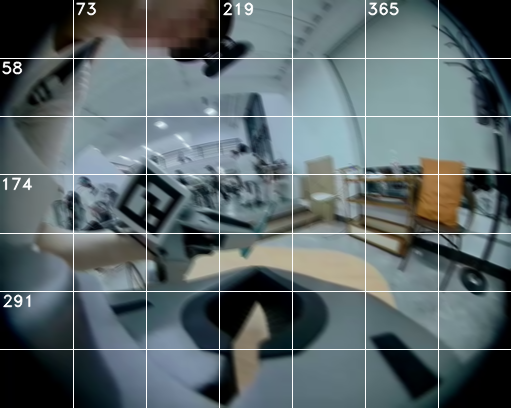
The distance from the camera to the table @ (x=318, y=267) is 0.36 m.
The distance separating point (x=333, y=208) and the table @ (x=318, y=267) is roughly 1.60 m.
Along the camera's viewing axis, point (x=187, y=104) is 3.96 m out.
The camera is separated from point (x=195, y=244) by 0.14 m.
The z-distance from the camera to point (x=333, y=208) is 1.65 m.
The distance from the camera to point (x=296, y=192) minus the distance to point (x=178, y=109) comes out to -1.53 m.
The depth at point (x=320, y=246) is 1.18 m.
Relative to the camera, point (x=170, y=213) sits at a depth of 0.10 m.
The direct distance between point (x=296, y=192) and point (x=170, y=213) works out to 2.52 m.
